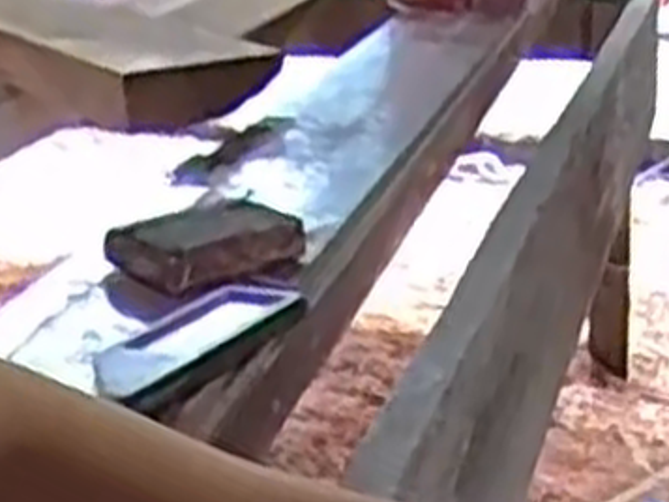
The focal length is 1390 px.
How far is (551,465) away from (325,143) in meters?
0.77

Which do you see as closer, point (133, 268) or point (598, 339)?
point (133, 268)

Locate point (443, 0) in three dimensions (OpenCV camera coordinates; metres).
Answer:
(0.105, -0.242, 1.341)

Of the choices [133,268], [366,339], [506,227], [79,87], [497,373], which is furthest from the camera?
[366,339]

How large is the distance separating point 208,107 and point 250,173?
0.441 ft

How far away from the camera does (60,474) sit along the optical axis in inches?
10.39

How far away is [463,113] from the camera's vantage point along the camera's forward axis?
0.93 m

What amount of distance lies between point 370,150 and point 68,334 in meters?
0.34

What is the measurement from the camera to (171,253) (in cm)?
62.4

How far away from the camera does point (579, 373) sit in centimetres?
176.4

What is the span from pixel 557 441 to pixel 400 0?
559mm

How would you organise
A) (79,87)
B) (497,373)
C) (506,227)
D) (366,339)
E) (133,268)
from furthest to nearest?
(366,339)
(79,87)
(506,227)
(497,373)
(133,268)

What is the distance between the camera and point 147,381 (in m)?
0.51

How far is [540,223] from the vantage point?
0.85 metres

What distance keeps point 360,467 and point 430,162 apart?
0.986ft

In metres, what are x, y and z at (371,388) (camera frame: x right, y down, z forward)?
(0.043, 0.154, 1.567)

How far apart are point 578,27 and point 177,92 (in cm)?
77.8

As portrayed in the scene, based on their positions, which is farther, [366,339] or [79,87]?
[366,339]

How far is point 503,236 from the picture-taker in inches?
31.62

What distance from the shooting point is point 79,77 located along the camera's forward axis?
38.38 inches

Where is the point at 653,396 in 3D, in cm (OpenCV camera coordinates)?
(40.7, 18.7, 175.3)

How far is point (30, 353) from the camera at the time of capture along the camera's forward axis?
0.59 m

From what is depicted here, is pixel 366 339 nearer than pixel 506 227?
No
